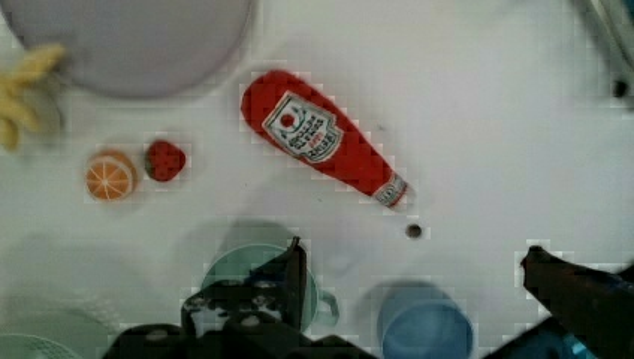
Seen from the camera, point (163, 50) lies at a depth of 45.3 cm.
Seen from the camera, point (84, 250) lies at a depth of 50.7 cm.
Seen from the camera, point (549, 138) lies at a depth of 50.3 cm.
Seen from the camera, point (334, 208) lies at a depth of 50.3 cm.
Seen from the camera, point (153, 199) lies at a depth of 50.1 cm.
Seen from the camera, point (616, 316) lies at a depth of 12.0 cm.
